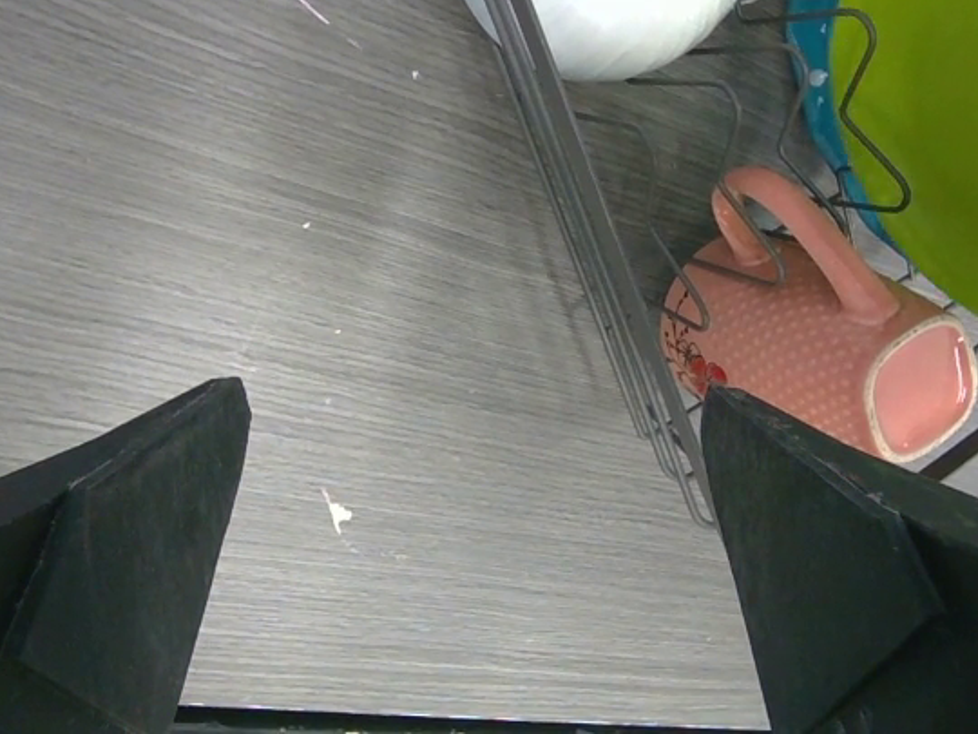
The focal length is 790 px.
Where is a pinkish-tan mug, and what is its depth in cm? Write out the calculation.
Location: (828, 343)
Edge pixels: (692, 263), (974, 389)
Size in pixels = sqrt((974 - 692)^2 + (389 - 263)^2) = 309 px
Actual size ≈ 11.4 cm
Distance = focal length * actual size / size in pixels = 790 * 11.4 / 309 = 29.1 cm
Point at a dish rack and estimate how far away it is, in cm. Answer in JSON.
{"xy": [738, 40], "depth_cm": 35.7}
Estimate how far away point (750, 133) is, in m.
0.37
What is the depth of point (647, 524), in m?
0.41
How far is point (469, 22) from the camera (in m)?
0.31
